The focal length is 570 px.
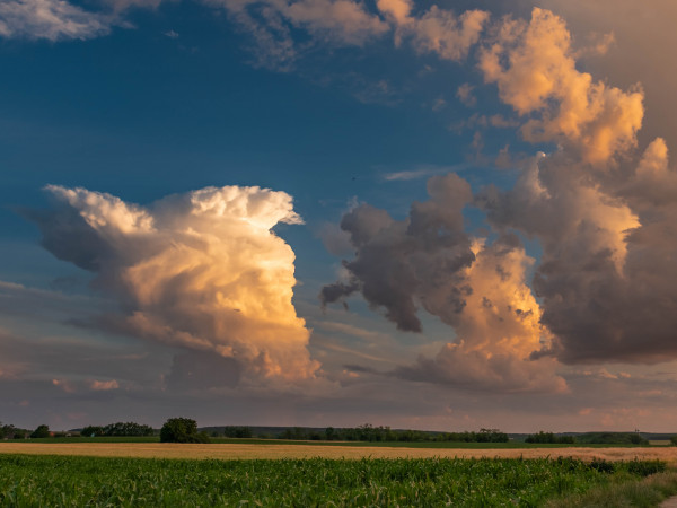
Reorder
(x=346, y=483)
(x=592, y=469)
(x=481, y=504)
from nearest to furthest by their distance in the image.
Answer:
(x=481, y=504)
(x=346, y=483)
(x=592, y=469)

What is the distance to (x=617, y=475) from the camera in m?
33.1

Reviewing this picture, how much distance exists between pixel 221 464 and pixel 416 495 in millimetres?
26704

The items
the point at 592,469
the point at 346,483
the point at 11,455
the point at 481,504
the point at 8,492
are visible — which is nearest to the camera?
the point at 8,492

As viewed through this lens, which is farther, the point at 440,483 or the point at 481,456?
the point at 481,456

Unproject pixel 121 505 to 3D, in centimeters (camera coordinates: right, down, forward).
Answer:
(-648, 751, 1734)

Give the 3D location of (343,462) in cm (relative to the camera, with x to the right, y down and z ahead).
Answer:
(40, 1491, 4093)

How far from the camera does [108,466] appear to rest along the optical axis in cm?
4319

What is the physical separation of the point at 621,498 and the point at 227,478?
17.5m

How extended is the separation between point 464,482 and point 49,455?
52.0 meters

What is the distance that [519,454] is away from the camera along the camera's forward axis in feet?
169

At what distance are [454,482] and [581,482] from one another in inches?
311

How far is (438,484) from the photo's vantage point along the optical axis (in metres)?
24.1

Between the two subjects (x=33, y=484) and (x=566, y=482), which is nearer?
(x=33, y=484)

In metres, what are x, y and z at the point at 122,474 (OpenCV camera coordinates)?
(-11.90, 12.17, 32.00)

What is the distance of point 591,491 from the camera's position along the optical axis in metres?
23.9

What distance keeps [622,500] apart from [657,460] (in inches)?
1156

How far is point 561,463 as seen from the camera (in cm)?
4094

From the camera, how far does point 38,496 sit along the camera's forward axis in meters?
16.6

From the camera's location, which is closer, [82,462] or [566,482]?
[566,482]

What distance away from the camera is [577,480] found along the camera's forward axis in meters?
28.3

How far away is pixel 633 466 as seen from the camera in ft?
143

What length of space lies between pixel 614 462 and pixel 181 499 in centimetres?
3736
